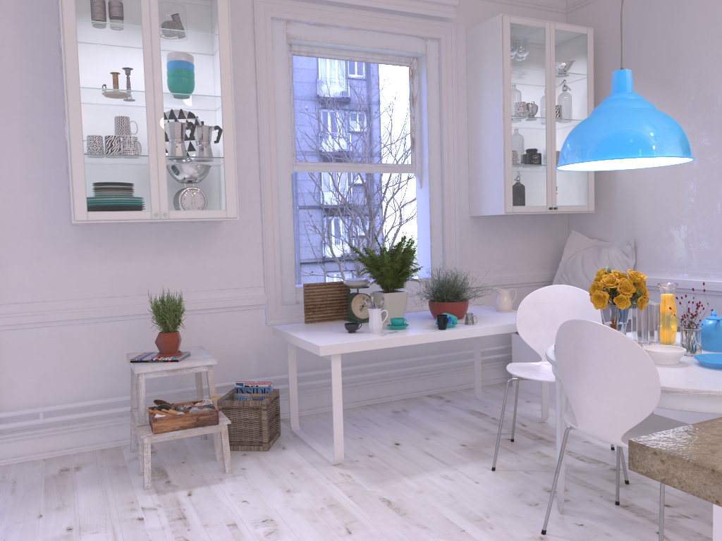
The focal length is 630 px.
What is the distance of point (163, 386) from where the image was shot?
3637 millimetres

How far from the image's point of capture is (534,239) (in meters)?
4.79

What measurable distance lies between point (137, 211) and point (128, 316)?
69cm

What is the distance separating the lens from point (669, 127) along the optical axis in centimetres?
253

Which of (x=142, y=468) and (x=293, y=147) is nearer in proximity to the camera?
(x=142, y=468)

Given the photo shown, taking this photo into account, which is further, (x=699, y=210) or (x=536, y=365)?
(x=699, y=210)

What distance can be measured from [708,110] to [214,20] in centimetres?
297

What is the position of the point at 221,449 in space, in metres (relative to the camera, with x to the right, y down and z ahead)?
(-0.72, 0.92, 3.21)

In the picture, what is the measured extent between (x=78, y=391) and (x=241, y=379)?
0.91 metres

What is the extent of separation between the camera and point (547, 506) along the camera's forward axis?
101 inches

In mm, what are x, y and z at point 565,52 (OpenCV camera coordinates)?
(1414, -1512, 4332)

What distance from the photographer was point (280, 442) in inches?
136

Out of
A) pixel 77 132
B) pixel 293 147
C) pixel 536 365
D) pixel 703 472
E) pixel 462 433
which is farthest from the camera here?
pixel 293 147

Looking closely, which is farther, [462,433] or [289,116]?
[289,116]

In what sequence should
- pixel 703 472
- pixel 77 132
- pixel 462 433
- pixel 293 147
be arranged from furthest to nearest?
1. pixel 293 147
2. pixel 462 433
3. pixel 77 132
4. pixel 703 472

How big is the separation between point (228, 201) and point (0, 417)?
1.61m

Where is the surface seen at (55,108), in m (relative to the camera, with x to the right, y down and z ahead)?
(-1.63, -0.86, 3.33)

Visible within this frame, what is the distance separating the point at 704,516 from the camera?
2443 mm

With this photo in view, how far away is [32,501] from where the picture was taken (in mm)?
2779

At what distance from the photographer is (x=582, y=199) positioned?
14.6 ft

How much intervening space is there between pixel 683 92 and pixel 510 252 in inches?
60.7

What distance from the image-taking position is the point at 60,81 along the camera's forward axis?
10.9 ft

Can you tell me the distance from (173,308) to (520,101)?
263 cm
